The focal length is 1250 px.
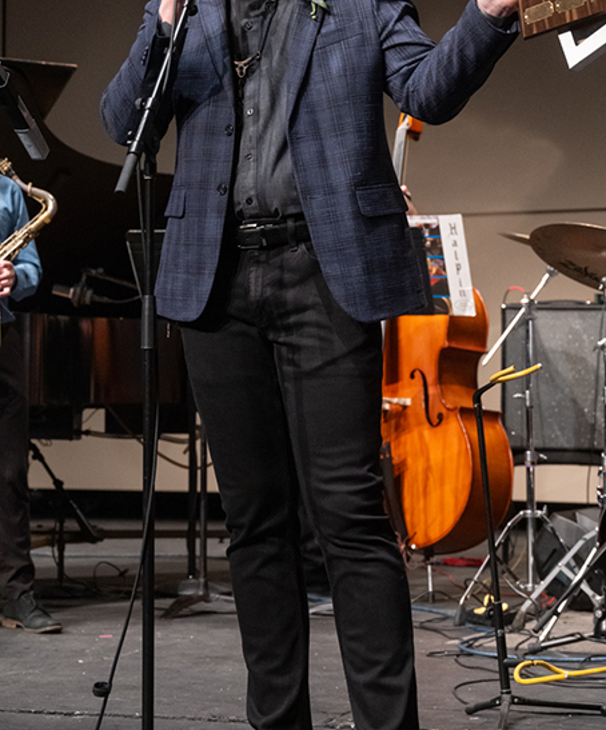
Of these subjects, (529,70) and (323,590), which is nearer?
(323,590)

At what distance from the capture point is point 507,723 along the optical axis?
9.29 feet

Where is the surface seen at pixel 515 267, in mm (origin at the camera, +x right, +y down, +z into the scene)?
(1250, -574, 7407)

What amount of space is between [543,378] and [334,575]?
337 cm

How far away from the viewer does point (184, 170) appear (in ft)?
7.20

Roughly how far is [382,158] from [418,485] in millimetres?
2455

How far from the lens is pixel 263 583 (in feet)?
7.24

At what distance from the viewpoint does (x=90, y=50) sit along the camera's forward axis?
762 centimetres

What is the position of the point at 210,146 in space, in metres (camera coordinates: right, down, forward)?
(-0.16, -0.38, 2.16)

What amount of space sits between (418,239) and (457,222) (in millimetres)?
1925

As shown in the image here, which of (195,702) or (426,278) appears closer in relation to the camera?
(426,278)

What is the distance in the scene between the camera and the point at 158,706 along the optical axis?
3047 mm

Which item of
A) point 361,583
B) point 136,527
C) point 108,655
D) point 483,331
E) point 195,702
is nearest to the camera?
point 361,583

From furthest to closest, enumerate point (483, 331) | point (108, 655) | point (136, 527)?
1. point (136, 527)
2. point (483, 331)
3. point (108, 655)

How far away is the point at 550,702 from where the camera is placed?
2.95 metres

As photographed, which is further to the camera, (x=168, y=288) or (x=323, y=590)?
(x=323, y=590)

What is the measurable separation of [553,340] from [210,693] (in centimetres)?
260

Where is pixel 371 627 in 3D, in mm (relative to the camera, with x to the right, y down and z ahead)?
(111, 426, 2067)

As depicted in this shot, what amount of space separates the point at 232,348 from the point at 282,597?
0.44m

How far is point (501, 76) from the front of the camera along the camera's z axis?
737cm

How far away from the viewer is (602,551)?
399 cm

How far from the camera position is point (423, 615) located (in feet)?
14.8

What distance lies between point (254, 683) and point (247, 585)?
0.59 ft
